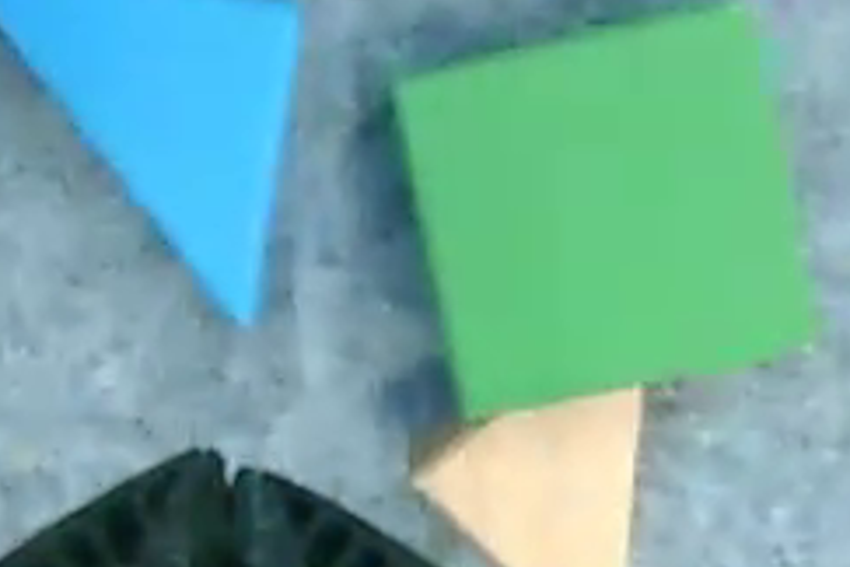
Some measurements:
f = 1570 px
Quick one: in the image, is the tan triangle at pixel 533,484 right of the light blue triangle at pixel 169,68 or left of it?
=> right
Pretend the robot grabs the green square at pixel 603,190 and brings it to the light blue triangle at pixel 169,68. Does the gripper carry it left or right in the frame?
=> left
Does the width of the green square at pixel 603,190 fall short of 3.1 in?
=> yes
Relative to the photo, should the light blue triangle at pixel 169,68 be pushed down or up so it arrives at the tan triangle at pixel 533,484?
=> down
Say whether the light blue triangle at pixel 169,68 appears up or down from the green square at pixel 603,190 in the image.
=> up
